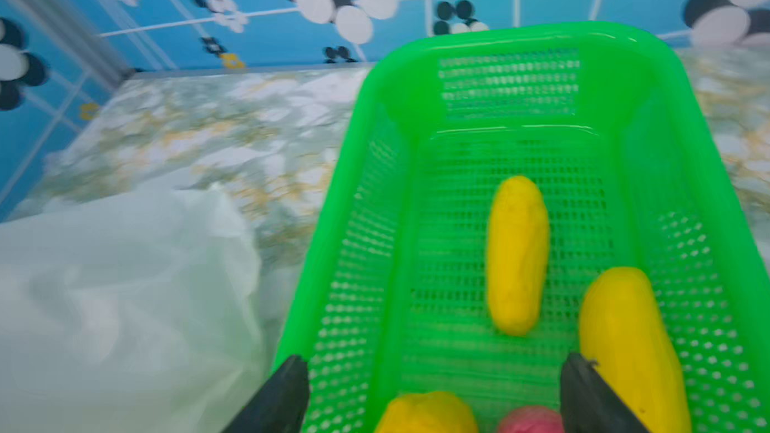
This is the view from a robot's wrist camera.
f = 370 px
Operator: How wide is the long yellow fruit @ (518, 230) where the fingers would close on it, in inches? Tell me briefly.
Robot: 1.7 in, roughly.
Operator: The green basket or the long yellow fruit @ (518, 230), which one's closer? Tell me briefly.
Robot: Looks like the long yellow fruit.
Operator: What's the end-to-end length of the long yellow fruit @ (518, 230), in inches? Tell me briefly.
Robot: Roughly 4.5 in.
